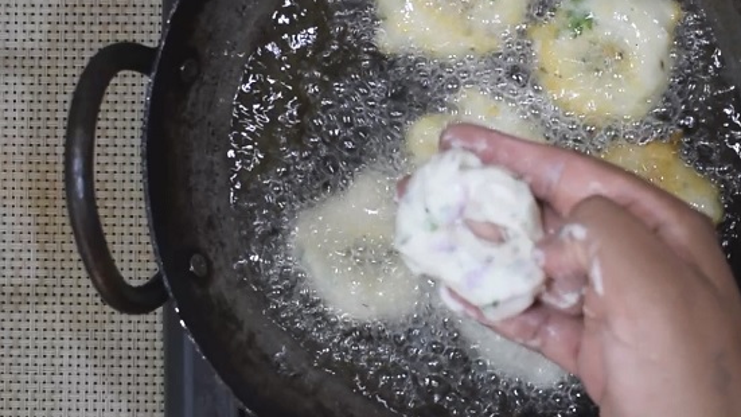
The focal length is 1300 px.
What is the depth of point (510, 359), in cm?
58.9
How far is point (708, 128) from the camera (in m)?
0.599
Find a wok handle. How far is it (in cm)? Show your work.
Position in the image: (85, 178)
Opposite edges: (96, 54), (109, 304)
Size in pixels = √((109 - 96)² + (304 - 54)²) = 250 px
Actual size ≈ 9.8 cm
Depth = focal length · actual size / size in pixels = 1300 · 9.8 / 250 = 51.0 cm
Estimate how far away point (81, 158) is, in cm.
50.5
